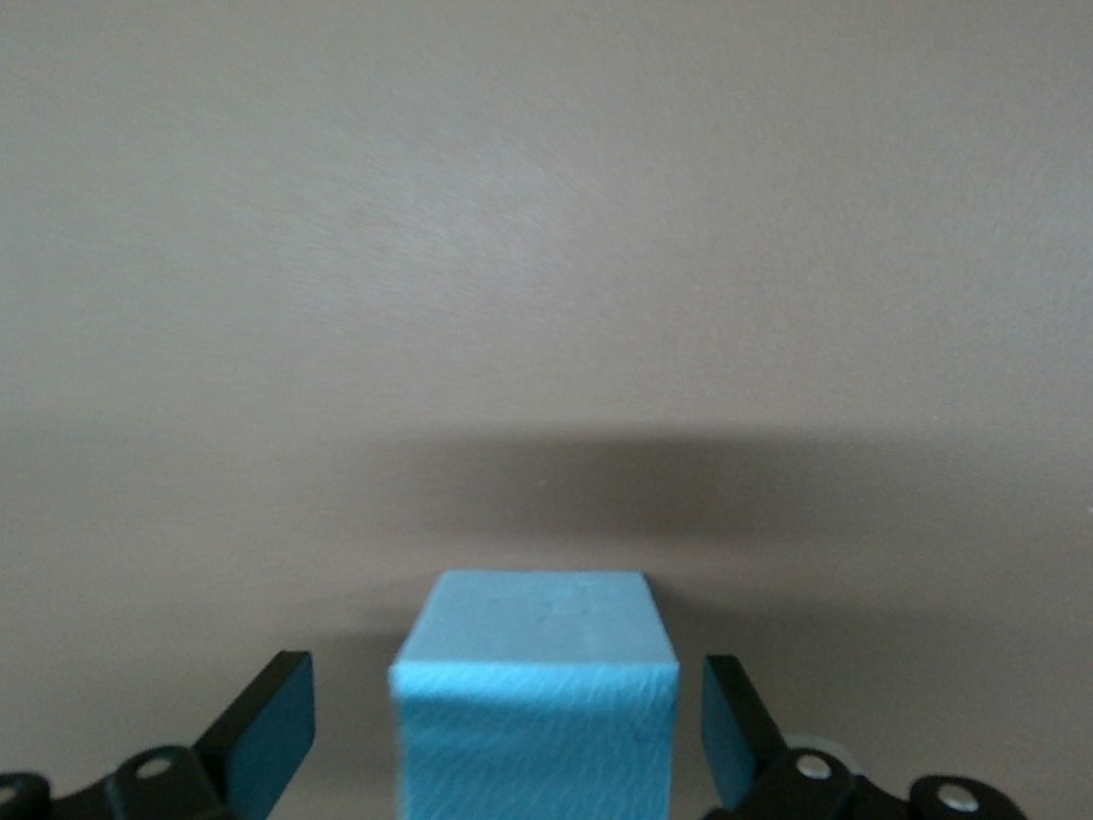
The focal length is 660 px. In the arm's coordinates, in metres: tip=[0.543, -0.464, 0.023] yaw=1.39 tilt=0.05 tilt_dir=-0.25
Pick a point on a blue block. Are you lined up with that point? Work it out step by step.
Blue block: pixel (533, 692)
Where the gripper would land: (510, 667)
Gap right in the picture ≈ 0.007 m
Gap up in the picture ≈ 0.012 m (measured parallel to the ground, though from here the point appears below the landing spot)
Picture right, in the arm's axes = (cos(yaw), sin(yaw)) = (cos(1.39), sin(1.39)) = (0.180, 0.984)
Picture up, in the arm's axes = (-sin(yaw), cos(yaw)) = (-0.984, 0.180)
Move = gap right * picture right + gap up * picture up = 0.007 * (0.180, 0.984) + 0.012 * (-0.984, 0.180) = (-0.011, 0.009) m
Goal = tip + move = (0.543, -0.464) + (-0.011, 0.009) = (0.532, -0.455) m
Length of the move = sqrt((-0.011)^2 + 0.009^2) = 0.014 m
Lined up (within 0.02 m)? 0.014 < 0.02, so yes
